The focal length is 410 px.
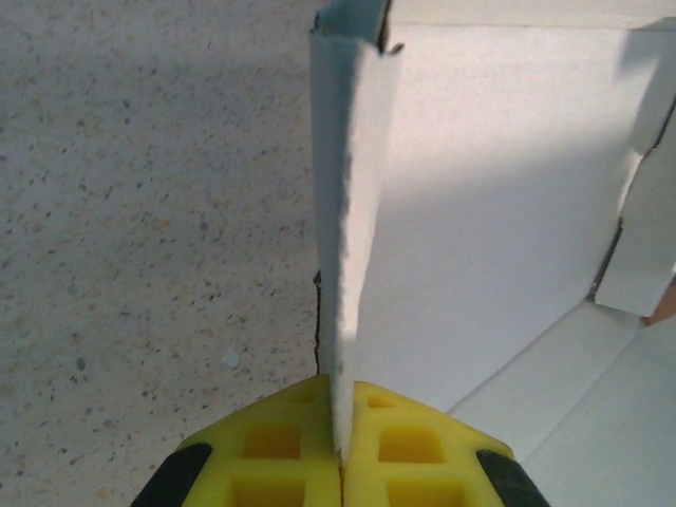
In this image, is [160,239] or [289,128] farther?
[289,128]

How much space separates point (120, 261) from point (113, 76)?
113 millimetres

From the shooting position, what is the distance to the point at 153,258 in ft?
0.667

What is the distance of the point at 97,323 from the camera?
0.183m

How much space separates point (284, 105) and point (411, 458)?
0.810 ft

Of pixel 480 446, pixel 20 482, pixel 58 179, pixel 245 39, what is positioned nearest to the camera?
pixel 480 446

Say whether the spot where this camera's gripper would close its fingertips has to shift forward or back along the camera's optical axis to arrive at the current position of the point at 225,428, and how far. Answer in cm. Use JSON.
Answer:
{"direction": "back", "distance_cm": 2.5}

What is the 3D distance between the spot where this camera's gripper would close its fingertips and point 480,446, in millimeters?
37

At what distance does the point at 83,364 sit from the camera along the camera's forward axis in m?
0.175

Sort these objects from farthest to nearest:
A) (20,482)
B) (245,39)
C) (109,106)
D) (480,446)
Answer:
(245,39) → (109,106) → (20,482) → (480,446)

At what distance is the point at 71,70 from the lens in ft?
0.734

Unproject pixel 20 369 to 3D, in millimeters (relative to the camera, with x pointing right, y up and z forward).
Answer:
(-130, -48, 166)

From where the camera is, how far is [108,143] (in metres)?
0.216

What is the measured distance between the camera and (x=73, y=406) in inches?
6.63

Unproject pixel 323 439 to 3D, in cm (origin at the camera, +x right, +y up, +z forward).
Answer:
(-0.2, -3.0, 6.5)

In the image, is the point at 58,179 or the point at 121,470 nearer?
the point at 121,470

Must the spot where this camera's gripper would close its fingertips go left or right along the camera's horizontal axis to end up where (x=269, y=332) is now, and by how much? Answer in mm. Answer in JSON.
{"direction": "left", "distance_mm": 36}

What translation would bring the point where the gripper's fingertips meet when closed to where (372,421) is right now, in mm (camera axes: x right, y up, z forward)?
(5, 5, -23)

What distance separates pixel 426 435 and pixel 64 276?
0.182m

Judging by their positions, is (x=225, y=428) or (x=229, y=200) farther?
(x=229, y=200)

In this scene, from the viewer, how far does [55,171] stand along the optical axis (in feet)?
0.659

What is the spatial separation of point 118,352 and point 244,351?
56 millimetres

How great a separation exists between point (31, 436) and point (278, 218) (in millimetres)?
149

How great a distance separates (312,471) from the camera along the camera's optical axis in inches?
2.25

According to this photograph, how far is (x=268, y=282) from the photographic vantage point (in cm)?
22.1

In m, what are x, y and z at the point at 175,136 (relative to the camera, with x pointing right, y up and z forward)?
(-0.092, 0.066, 0.233)

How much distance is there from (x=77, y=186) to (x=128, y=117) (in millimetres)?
50
